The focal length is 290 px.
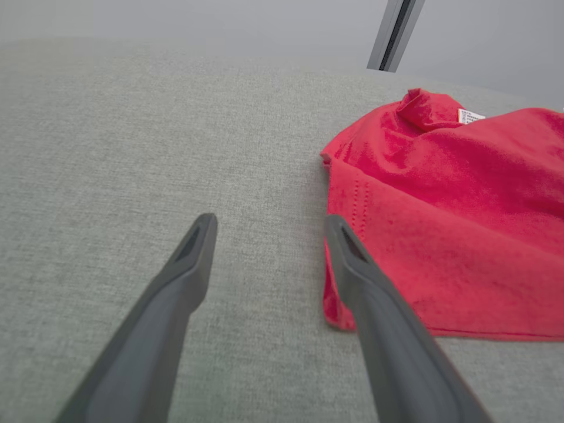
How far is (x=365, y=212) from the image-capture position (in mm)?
151

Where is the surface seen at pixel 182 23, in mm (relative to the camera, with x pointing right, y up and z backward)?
(-209, 396, -588)

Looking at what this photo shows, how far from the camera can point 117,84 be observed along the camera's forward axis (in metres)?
0.244

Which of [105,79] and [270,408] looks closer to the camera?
[270,408]

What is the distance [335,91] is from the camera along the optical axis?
27.7cm

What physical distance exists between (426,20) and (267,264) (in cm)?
68.9

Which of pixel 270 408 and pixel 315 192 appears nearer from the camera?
pixel 270 408

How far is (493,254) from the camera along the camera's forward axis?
0.141 meters

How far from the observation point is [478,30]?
1.927 ft

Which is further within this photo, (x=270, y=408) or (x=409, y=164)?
(x=409, y=164)

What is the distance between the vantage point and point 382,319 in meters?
0.067

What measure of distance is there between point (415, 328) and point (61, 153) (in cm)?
20.8

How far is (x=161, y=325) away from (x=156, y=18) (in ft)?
2.333

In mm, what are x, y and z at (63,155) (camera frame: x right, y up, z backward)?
(-134, 34, -172)

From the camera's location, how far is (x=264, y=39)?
60.8cm

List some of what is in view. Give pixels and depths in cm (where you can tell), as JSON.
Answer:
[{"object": "bare table", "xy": [52, 147], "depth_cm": 17.7}, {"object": "garment", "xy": [493, 223]}]

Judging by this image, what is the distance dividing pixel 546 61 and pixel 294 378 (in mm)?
880

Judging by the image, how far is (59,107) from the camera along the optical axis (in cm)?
21.0
